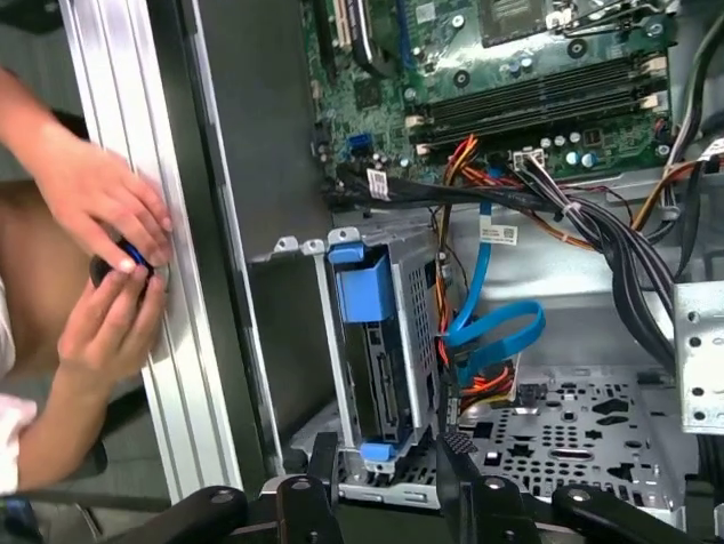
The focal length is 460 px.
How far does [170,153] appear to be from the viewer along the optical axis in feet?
1.511

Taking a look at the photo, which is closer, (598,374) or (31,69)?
(598,374)

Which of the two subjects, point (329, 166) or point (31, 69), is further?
point (31, 69)

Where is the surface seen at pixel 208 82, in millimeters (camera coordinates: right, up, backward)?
(-78, 96, -228)

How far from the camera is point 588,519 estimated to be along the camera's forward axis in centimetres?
9.9

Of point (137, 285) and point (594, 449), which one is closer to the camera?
point (594, 449)

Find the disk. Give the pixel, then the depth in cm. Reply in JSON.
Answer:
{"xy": [377, 362], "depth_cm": 23.4}

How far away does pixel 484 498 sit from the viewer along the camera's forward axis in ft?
0.345

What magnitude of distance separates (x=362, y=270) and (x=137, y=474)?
78.19 inches

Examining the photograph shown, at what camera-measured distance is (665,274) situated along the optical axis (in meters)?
0.223

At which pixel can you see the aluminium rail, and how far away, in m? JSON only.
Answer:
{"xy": [137, 106], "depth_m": 0.467}

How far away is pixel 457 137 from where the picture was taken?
0.325 metres

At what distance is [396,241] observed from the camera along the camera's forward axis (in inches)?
9.41

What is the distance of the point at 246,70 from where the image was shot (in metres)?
0.270

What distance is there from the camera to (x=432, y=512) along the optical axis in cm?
21.8

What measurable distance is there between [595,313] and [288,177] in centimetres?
24.1

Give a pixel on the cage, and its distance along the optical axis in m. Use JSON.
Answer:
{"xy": [417, 330], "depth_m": 0.251}

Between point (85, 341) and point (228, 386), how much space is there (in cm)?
27.8

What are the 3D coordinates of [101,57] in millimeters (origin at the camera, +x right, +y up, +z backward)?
(-276, 227, -476)

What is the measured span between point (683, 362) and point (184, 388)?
477 mm

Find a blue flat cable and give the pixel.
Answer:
(525, 337)
